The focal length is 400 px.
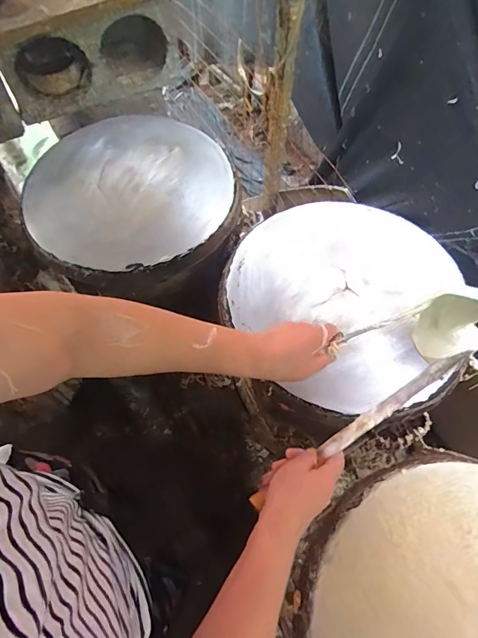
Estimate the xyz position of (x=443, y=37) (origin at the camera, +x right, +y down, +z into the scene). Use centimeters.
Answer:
(53.7, -73.8, 105.5)

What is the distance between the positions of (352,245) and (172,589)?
734mm

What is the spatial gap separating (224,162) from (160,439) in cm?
94.8

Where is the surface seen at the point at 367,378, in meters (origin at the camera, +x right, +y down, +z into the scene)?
(0.180, 0.083, 0.559)

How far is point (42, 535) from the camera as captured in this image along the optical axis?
298mm

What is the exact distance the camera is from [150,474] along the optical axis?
4.245 ft

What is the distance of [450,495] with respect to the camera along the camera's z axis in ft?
1.585

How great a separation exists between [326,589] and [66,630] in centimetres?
28.6

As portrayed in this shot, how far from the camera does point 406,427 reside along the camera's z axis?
0.616 metres

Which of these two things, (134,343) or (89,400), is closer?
(134,343)

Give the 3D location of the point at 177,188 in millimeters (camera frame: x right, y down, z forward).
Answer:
(-110, -233, 717)

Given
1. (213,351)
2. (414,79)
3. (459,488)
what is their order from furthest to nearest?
(414,79)
(459,488)
(213,351)

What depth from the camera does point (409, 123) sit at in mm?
1221

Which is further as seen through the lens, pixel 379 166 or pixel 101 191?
pixel 379 166

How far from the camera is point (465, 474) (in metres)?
0.496

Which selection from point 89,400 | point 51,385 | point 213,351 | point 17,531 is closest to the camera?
point 17,531

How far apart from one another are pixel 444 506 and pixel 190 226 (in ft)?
1.755

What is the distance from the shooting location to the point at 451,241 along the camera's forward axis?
4.052 feet

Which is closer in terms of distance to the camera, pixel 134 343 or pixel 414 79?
pixel 134 343

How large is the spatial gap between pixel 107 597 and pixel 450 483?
0.402 m

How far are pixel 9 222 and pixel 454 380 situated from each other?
1038 millimetres

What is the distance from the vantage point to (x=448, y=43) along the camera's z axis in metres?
1.052

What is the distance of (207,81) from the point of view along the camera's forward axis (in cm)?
218.9
